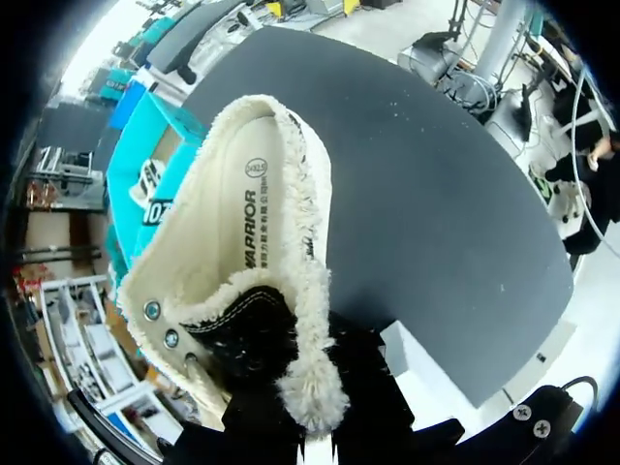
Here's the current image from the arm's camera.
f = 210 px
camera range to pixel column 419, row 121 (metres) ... 0.282
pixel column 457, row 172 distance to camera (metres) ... 0.268
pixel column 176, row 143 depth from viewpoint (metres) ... 0.436
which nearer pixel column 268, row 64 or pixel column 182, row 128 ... pixel column 182, row 128
